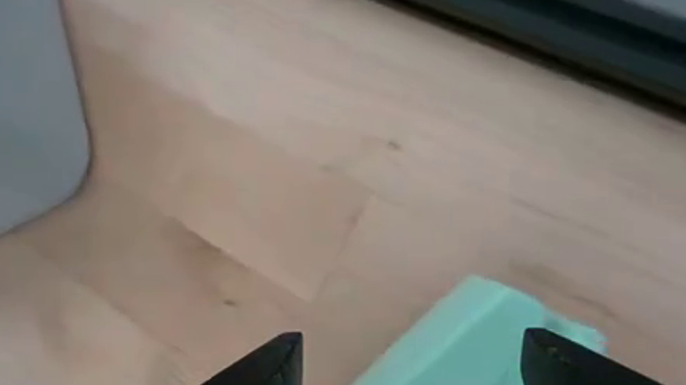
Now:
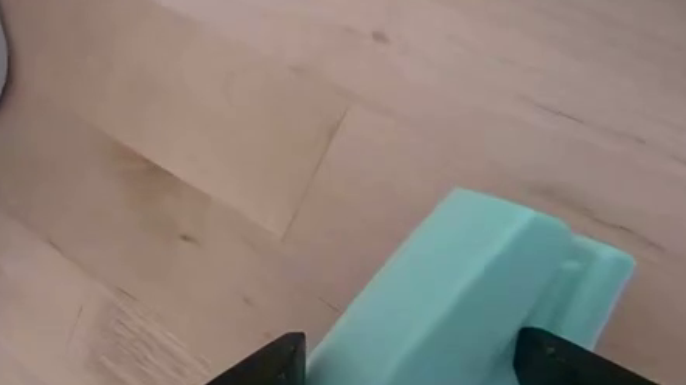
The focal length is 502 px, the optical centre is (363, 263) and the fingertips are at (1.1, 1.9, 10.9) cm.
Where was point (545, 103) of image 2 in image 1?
[526, 199]
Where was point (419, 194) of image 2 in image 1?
[430, 273]
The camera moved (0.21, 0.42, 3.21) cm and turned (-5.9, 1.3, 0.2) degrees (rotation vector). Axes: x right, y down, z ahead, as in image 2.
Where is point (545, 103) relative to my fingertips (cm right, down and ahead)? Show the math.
In image 1: (526, 199)
Lens distortion: small
Corrected for the turn = (526, 199) rotated by (5.9, -1.3, -0.2) degrees = (516, 146)
Disparity in y = 146 − 103 = 43 px
Pixels from centre = 146 − 263 = -117 px
Depth = (focal length × move down − pixels from centre × move ahead) / disparity = (502 × 0.42 − (-117) × 3.21) / 43 = (210.84 − (-375.57)) / 43 = 586.41 / 43 = 13.6 cm
Right of the camera = (x − centre x) × depth / focal length = (545 − 363) × 13.6 / 502 = 4.9 cm
Down from the camera = (y − centre y) × depth / focal length = (103 − 263) × 13.6 / 502 = -4.3 cm
From the fingertips = (right, down, depth) − fingertips = (4.9, -4.3, 13.6) − (1.1, 1.9, 10.9) = (3.8, -6.2, 2.7) cm
If I closed now, would that point be between the fingertips? no
